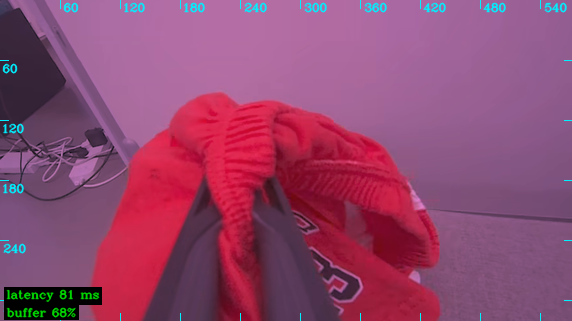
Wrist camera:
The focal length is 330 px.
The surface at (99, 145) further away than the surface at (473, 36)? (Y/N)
Y
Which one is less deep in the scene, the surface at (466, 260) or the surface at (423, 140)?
surface at (466, 260)
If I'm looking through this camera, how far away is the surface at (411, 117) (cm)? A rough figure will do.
49
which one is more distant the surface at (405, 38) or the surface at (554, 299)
surface at (405, 38)
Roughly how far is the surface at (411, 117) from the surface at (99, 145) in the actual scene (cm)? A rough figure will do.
110
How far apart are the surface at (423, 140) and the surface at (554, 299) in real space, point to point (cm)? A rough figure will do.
31
